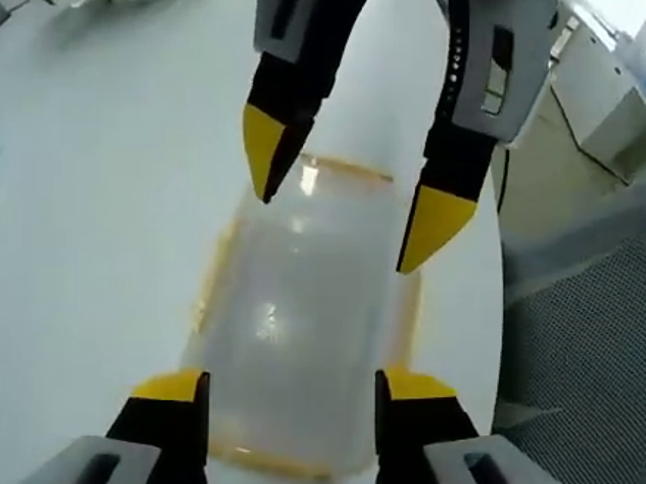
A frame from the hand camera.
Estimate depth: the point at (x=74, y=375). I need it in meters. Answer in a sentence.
The range from the camera to the point at (x=74, y=375) is 0.17 metres.
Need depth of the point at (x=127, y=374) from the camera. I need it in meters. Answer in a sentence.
Seen from the camera, the point at (x=127, y=374) lies at a depth of 0.18 metres.
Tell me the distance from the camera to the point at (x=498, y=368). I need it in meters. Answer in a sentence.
The photo places the point at (x=498, y=368) at a depth of 0.23 metres.
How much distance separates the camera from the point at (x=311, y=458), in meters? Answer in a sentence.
The point at (x=311, y=458) has a depth from the camera of 0.18 metres.
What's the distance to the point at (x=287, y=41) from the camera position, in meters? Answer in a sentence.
In this image, the depth of the point at (x=287, y=41) is roughly 0.10 metres.
